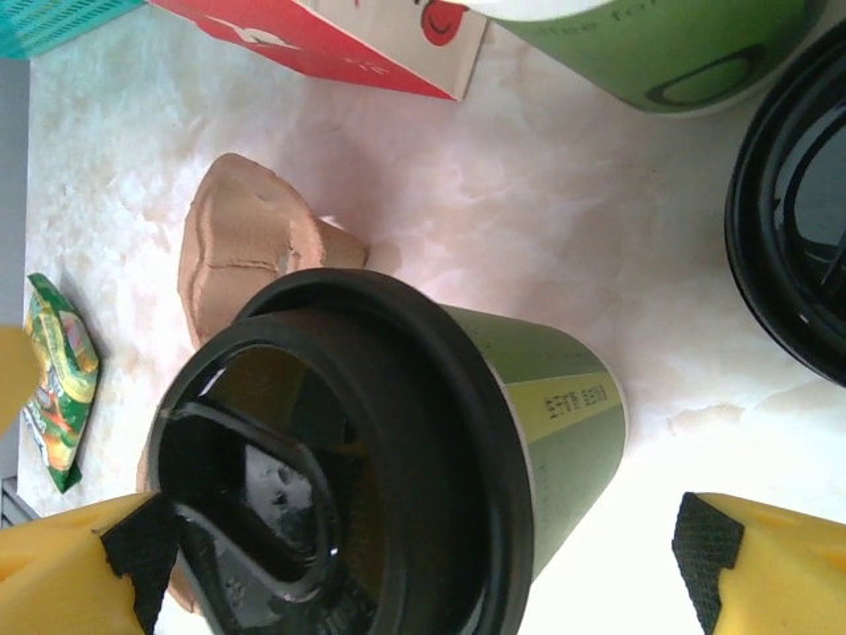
Suppose the camera were aimed squarely at the black lid near x=331, y=476. Which way, right or left, should it pan to center the cup near x=555, y=410? right
Would a gripper moving from the cup near x=555, y=410 to the black lid near x=331, y=476 need to go leftward in the frame? yes
